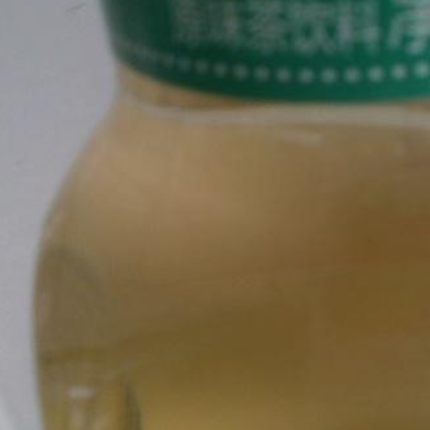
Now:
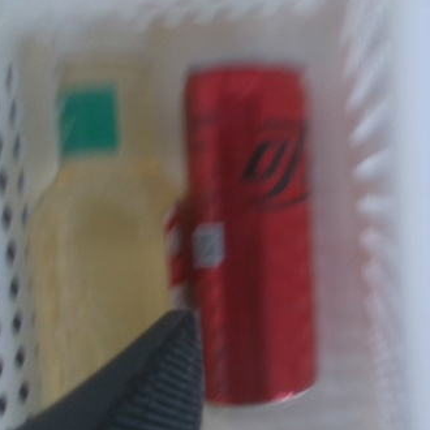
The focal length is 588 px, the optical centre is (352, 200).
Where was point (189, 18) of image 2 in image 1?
out of view
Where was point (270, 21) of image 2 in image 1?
out of view
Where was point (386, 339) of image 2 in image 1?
out of view
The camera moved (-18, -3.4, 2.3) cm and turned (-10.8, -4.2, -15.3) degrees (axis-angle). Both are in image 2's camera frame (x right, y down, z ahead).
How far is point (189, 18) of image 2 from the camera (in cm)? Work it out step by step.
In image 1: out of view, so can't triangulate
Depth by eye ≈ 28.9 cm
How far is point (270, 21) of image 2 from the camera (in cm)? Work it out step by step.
In image 1: out of view, so can't triangulate
Depth by eye ≈ 29.6 cm
